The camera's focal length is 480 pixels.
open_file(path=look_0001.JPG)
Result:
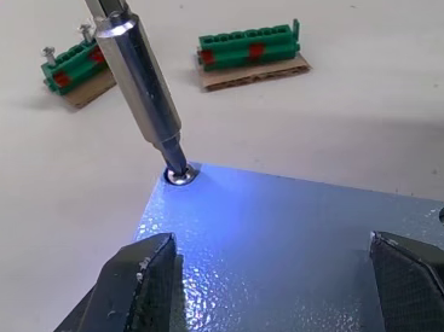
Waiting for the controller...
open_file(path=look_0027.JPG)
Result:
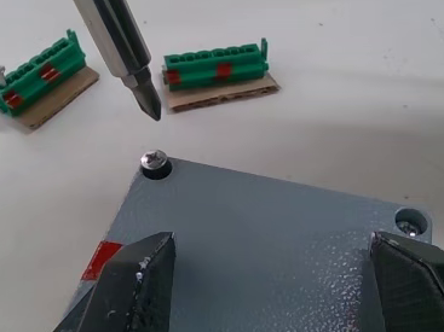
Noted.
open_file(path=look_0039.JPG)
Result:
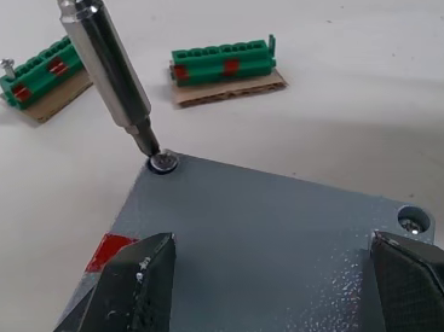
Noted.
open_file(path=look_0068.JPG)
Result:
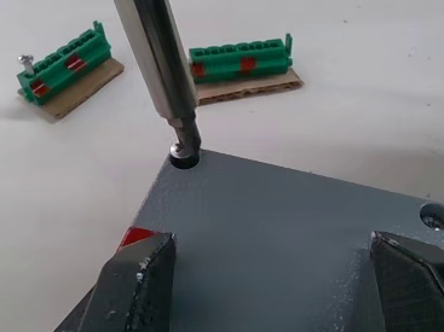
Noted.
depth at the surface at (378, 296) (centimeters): 9.3
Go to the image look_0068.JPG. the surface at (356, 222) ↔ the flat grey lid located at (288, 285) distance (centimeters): 2.2
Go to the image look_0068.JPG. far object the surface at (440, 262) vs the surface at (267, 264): surface at (267, 264)
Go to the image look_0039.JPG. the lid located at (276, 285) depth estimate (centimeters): 9.7
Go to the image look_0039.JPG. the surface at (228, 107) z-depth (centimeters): 21.9
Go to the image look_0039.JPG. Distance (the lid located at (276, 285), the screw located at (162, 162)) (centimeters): 4.0
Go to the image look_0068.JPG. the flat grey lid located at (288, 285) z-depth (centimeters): 9.4
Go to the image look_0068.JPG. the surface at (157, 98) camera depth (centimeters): 10.2
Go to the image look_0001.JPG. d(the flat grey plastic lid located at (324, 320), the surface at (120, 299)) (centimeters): 4.5
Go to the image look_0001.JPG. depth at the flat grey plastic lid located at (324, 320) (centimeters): 9.4
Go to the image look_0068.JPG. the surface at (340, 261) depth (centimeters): 9.8
